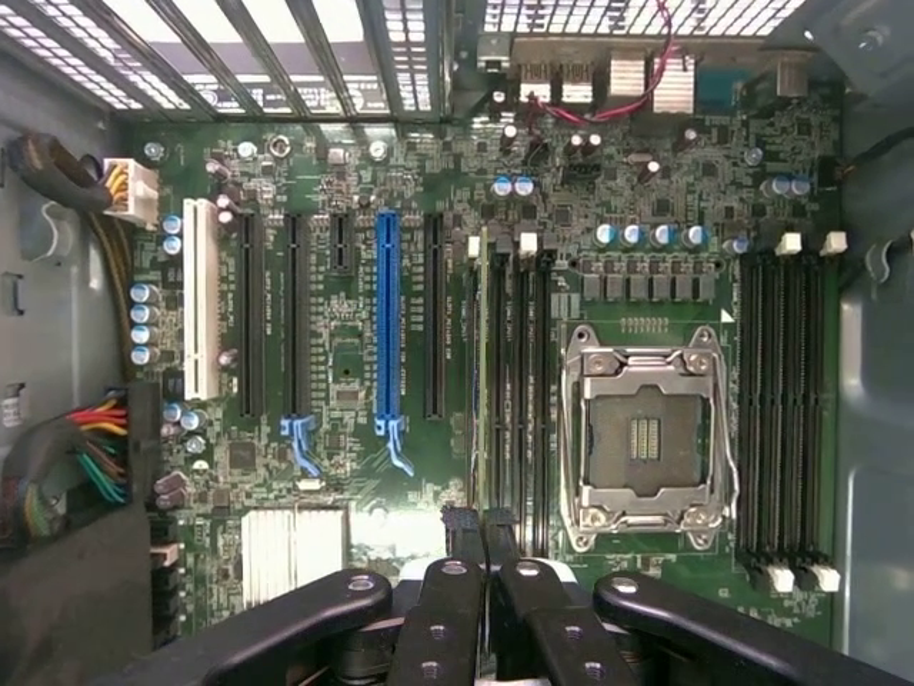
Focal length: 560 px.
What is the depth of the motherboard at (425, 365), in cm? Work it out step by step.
True size ≈ 31.9 cm
Opposite edges: (139, 368), (836, 363)
Apparent size = √((836 - 139)² + (368 - 363)²) = 697 px
Distance = focal length × true size / apparent size = 560 × 31.9 / 697 = 25.6 cm
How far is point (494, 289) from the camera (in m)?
0.251
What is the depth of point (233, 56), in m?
0.196
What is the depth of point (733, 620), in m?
0.089
